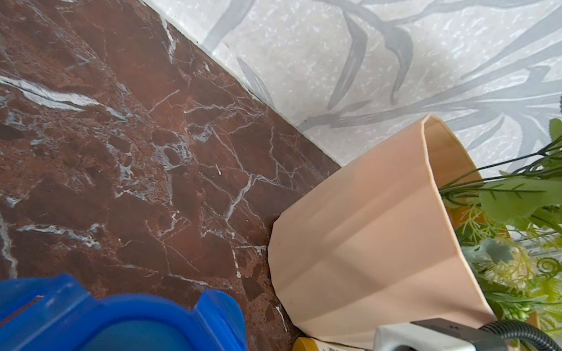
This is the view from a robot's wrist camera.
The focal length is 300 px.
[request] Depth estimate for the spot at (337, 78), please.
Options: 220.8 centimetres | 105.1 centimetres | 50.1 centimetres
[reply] 50.1 centimetres
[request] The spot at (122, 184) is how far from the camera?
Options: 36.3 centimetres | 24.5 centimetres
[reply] 24.5 centimetres
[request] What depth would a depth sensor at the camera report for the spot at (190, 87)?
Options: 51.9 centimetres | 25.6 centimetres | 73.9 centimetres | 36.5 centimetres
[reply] 36.5 centimetres
